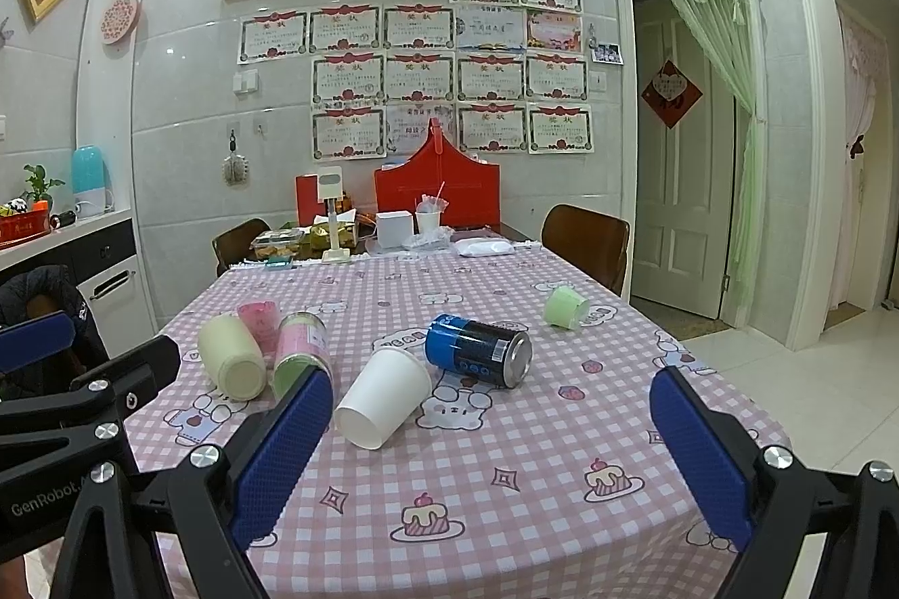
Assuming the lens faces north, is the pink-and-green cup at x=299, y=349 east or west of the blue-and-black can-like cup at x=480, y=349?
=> west
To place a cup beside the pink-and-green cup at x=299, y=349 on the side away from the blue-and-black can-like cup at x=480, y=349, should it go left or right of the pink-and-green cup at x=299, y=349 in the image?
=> left
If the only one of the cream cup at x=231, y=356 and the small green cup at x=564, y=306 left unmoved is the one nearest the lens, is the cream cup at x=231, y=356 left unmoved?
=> yes
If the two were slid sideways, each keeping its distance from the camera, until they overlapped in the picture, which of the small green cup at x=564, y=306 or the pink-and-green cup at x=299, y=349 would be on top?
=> the pink-and-green cup
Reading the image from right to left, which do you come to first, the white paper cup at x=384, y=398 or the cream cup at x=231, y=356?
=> the white paper cup
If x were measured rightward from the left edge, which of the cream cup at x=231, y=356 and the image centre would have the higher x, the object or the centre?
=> the centre
